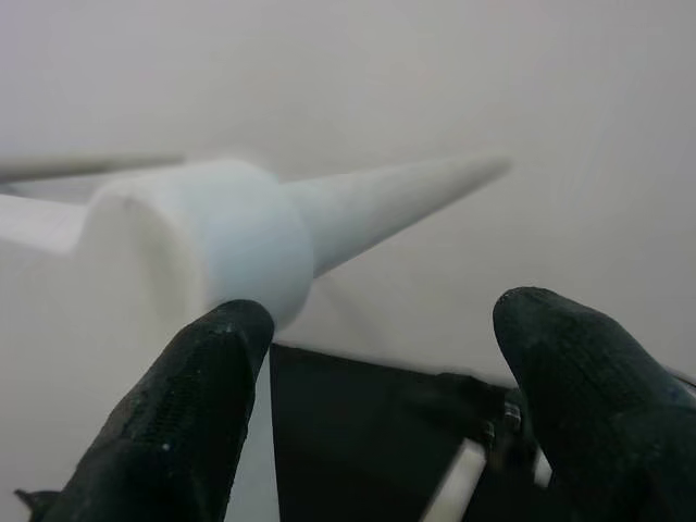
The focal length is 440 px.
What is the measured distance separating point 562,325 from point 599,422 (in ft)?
0.06

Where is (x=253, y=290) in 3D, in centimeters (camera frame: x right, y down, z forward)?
(-2.3, 0.6, 10.2)

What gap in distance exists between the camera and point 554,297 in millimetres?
87

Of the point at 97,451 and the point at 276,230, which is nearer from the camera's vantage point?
the point at 97,451

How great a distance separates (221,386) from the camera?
0.07 meters

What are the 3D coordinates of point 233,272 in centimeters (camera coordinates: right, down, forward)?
(-2.6, 0.2, 9.8)

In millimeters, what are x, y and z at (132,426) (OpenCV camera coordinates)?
(-30, 22, 59)

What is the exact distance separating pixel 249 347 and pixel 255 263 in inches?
0.94

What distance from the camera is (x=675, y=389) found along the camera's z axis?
0.06m

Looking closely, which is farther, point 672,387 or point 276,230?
point 276,230

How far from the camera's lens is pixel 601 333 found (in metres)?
0.07

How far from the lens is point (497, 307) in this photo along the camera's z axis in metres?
0.10

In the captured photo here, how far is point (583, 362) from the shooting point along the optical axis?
0.224 ft

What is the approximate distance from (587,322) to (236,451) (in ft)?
0.21

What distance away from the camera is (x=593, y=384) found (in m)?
0.07

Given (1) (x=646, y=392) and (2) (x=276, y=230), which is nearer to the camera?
(1) (x=646, y=392)

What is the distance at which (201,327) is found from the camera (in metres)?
0.08

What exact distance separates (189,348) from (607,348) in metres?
0.07

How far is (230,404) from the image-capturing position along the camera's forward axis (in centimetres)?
7.3

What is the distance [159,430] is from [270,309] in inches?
1.97

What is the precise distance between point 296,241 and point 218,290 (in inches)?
1.11
